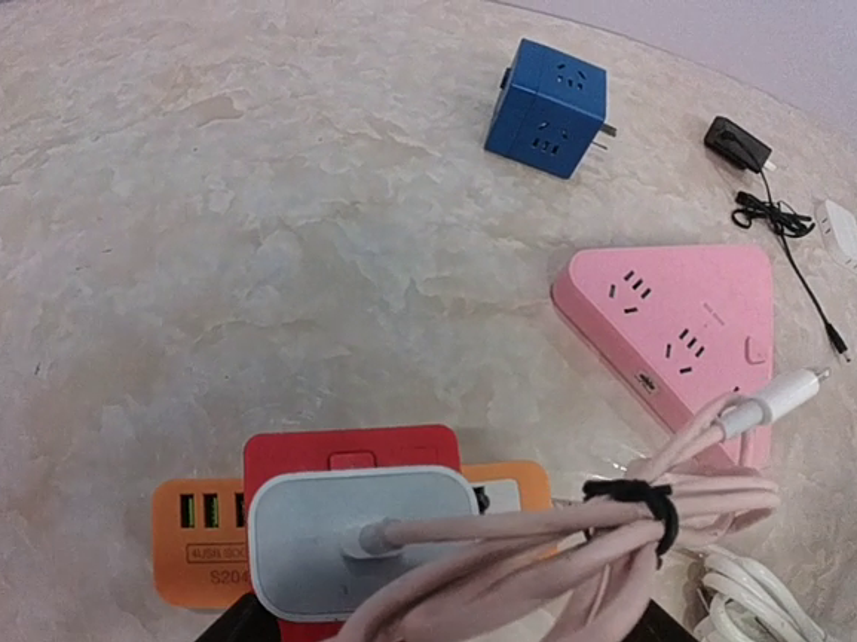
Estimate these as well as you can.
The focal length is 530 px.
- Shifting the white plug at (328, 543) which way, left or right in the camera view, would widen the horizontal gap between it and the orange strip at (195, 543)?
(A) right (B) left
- (A) right
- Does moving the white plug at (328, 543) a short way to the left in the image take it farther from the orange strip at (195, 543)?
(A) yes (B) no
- (B) no
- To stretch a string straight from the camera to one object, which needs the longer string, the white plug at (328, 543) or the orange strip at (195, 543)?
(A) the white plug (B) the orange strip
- (B) the orange strip
